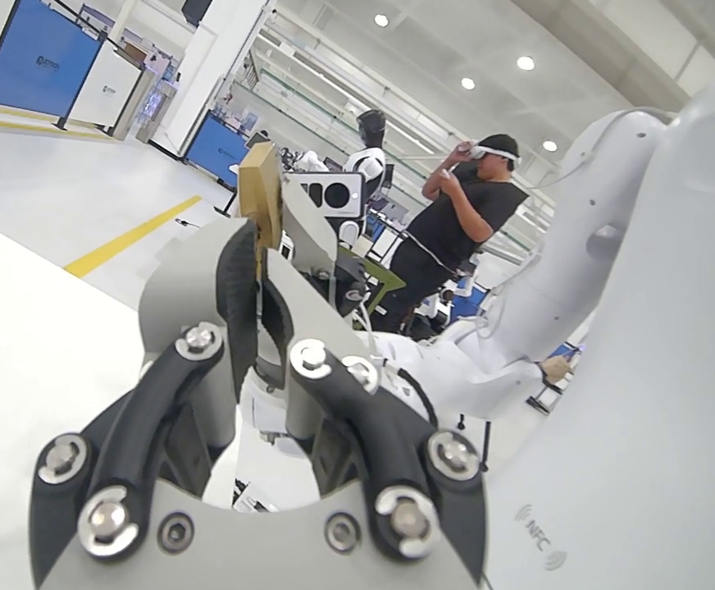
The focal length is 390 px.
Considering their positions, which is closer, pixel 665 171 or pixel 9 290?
pixel 665 171

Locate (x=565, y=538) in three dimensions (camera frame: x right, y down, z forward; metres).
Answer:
(0.109, 0.129, 0.237)

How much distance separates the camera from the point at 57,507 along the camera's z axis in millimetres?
62

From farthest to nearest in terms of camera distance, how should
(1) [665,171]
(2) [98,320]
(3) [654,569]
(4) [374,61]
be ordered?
(4) [374,61]
(2) [98,320]
(1) [665,171]
(3) [654,569]

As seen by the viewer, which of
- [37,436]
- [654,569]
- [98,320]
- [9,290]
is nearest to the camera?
[654,569]

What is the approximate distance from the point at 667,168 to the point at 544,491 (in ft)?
0.700

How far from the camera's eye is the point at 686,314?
24.3 cm

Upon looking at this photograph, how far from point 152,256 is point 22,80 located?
2102mm

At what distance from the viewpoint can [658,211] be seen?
274mm

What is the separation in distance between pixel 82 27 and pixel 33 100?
81.9 centimetres

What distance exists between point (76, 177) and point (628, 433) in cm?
346.2

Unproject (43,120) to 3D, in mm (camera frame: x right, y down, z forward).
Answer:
(-3146, -1763, 3240)

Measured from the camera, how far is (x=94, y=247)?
2010 millimetres

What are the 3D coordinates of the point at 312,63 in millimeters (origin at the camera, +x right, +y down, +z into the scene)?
(-635, -3552, 5697)

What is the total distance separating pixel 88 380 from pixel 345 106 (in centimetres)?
641.7

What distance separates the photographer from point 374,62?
19.123 ft

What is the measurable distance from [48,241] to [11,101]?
81.21 inches

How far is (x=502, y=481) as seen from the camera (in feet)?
1.001

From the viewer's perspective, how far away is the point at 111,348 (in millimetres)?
499

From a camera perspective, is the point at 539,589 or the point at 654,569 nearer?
the point at 654,569

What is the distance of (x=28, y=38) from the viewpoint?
7.832 feet

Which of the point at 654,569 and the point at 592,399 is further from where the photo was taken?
the point at 592,399

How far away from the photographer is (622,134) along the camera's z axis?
406 mm
